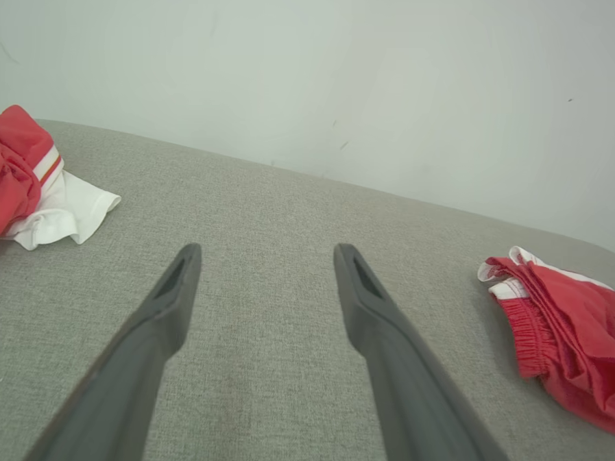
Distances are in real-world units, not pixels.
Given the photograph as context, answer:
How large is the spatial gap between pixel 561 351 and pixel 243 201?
0.268 meters

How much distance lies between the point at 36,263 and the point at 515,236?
553 mm

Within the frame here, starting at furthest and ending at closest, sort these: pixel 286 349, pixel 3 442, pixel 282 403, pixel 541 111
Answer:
pixel 541 111 > pixel 286 349 > pixel 282 403 > pixel 3 442

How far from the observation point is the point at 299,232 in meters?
0.310

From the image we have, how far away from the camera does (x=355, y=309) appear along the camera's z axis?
3.24 inches

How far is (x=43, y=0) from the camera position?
0.419 metres

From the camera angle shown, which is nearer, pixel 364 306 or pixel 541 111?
pixel 364 306

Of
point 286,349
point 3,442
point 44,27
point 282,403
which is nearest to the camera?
point 3,442

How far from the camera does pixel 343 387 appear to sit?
8.11 inches

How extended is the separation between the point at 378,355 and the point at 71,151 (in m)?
0.363

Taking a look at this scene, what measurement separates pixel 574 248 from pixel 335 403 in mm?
541

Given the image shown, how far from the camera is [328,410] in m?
0.193

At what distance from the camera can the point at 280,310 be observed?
23.1 centimetres

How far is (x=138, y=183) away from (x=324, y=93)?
1.228 feet

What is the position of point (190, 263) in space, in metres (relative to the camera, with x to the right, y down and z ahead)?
(-0.033, 0.009, 0.094)

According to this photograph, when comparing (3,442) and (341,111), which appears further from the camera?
(341,111)

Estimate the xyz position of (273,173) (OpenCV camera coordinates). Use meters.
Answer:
(-0.040, -0.069, 0.409)

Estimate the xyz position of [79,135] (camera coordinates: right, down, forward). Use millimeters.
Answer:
(-256, -107, 348)

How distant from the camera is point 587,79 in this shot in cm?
62.6

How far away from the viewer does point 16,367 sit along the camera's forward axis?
0.150 m

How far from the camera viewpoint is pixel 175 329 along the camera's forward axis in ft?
0.266

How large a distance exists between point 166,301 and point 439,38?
2.018ft

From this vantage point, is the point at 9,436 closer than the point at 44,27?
Yes
